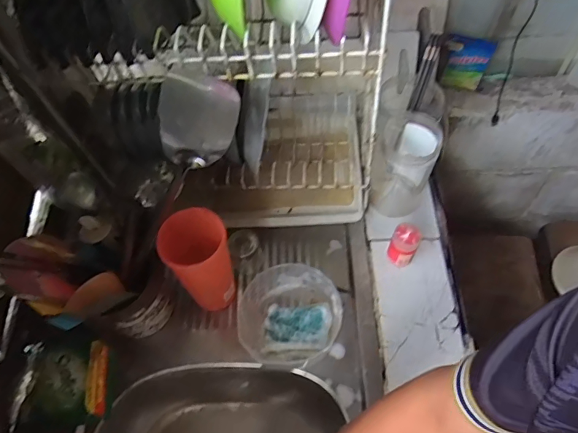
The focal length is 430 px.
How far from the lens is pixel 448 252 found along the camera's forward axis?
0.74m

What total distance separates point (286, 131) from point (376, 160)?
0.644 ft

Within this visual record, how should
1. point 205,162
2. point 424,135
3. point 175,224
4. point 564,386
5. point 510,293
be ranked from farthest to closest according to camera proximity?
point 510,293 > point 424,135 > point 175,224 > point 205,162 > point 564,386

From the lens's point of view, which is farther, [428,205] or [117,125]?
[428,205]

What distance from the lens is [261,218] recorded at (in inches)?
29.36

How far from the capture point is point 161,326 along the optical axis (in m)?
0.69

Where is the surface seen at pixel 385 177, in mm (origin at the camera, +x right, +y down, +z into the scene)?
(169, -68, 760)

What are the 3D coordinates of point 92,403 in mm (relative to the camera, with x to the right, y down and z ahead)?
(-263, 251, 580)

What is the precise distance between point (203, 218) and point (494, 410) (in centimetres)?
40.2

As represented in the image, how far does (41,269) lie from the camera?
56.2 centimetres

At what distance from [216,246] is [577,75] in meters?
0.86

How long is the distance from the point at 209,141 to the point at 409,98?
41.7 cm

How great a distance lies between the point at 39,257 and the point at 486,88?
89.3 centimetres

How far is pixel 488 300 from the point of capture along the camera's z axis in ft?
3.34

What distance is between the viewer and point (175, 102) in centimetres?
49.2

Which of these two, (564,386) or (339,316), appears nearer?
(564,386)

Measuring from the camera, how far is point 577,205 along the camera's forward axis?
1.19m

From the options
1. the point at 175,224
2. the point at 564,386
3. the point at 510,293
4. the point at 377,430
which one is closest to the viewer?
the point at 564,386

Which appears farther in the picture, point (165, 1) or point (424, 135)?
point (424, 135)

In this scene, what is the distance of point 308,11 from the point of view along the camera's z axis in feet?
1.53

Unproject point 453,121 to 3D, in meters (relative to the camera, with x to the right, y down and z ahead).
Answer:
(0.343, -0.199, 0.901)

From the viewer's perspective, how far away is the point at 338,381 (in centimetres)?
62.9

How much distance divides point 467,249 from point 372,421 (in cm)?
73.2
